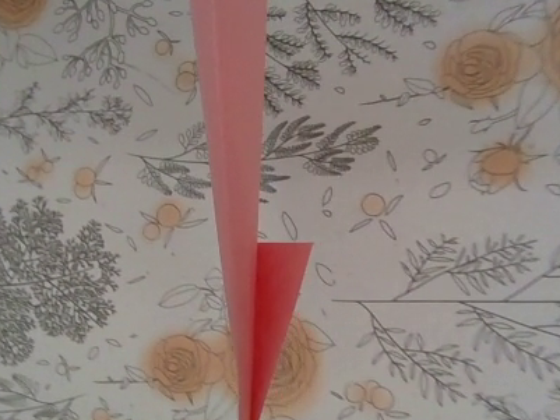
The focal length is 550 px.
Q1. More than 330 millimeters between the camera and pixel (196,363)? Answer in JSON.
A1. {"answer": false}

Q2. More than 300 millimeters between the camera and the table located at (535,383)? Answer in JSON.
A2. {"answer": false}

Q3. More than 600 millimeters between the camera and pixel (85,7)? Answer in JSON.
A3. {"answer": false}

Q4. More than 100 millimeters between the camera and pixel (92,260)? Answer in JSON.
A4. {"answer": true}

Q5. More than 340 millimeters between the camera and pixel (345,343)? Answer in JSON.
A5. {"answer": false}

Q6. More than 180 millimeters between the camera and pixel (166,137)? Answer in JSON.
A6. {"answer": true}

